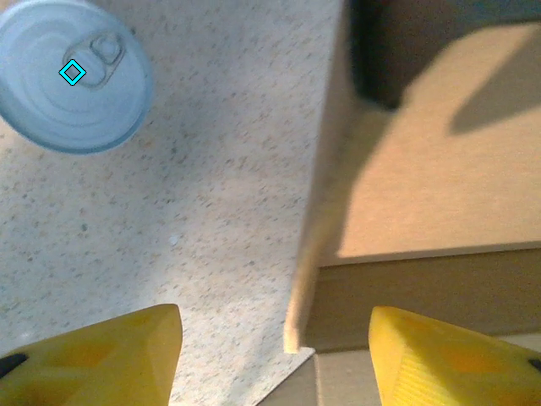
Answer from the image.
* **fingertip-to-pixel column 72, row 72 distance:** 0.16 m.
